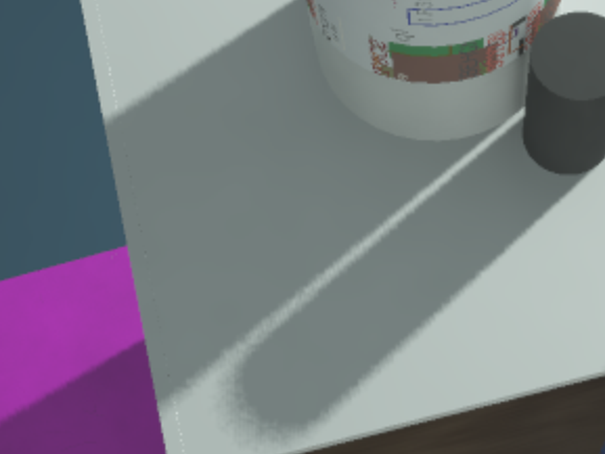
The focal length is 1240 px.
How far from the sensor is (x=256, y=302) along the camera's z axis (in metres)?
0.423

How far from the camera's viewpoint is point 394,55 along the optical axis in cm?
39.1

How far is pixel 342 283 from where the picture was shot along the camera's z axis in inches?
16.61

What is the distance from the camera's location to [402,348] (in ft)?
1.345

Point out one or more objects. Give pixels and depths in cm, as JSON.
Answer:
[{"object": "cylinder", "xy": [574, 91], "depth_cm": 38.1}]

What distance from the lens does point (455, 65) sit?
0.392 meters
